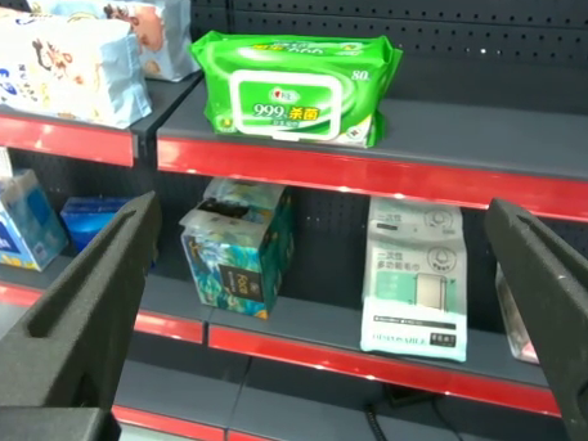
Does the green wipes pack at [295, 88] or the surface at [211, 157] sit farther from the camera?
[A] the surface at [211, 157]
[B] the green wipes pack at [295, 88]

A

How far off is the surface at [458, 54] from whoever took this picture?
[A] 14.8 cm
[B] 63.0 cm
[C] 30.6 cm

B

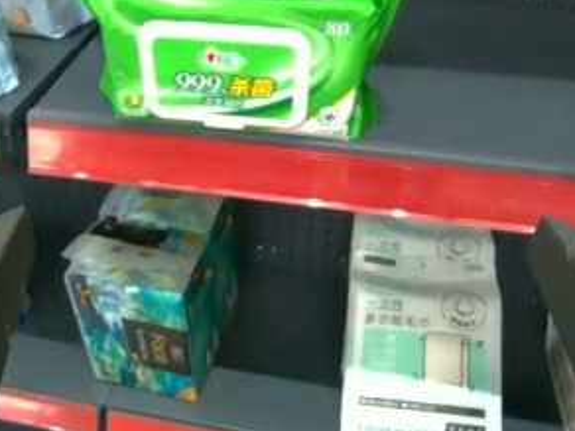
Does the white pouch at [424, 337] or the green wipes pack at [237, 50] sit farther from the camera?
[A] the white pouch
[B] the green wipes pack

A

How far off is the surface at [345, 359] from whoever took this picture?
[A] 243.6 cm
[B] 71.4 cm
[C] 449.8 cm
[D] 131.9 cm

B

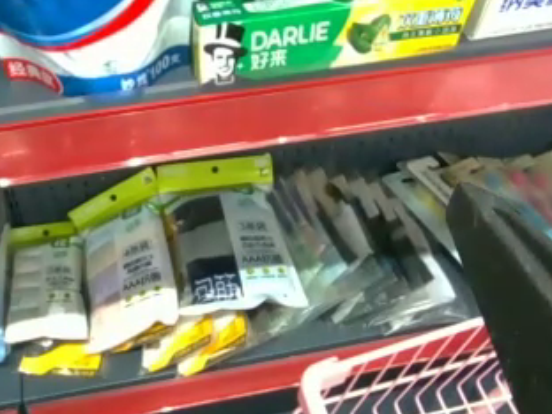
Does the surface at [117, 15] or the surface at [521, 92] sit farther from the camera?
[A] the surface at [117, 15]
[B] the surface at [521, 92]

B

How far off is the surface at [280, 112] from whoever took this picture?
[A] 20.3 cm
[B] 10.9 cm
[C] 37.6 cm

C

